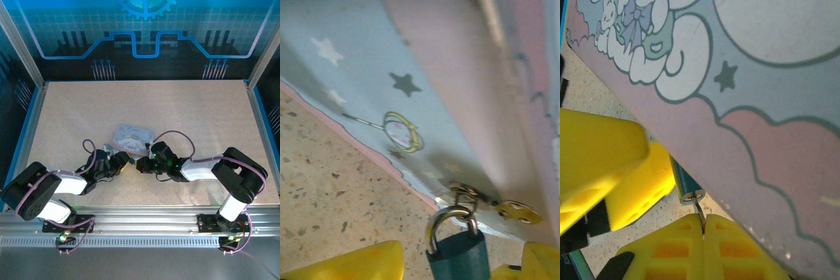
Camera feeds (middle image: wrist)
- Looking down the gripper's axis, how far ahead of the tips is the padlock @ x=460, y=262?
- 0.8 cm.
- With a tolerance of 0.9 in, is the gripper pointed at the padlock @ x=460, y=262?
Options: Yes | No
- Yes
